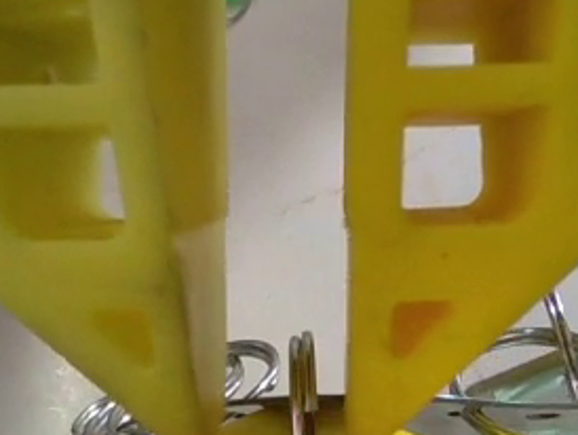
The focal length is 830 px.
How far off is the spot at pixel [448, 28] from whoever took this picture, in centimeters? Digits only.
Answer: 6.9
Find the distance between the spot at pixel [245, 313] and the camera. Give it in centimeters. Digits only.
Answer: 29.4
How much distance separates the camera from the spot at pixel [576, 161], in centimeters? Digits only.
Answer: 6.2
